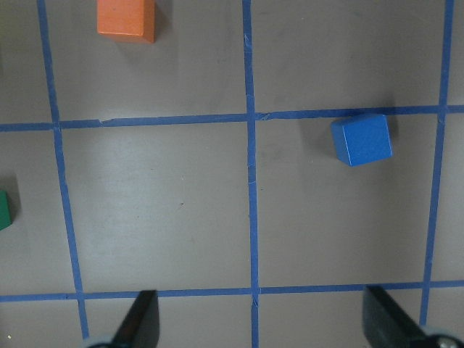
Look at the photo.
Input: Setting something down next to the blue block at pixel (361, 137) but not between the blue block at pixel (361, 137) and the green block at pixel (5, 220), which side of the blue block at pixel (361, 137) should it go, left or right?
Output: right
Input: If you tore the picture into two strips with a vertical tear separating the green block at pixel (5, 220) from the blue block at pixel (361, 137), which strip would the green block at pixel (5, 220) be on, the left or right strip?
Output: left
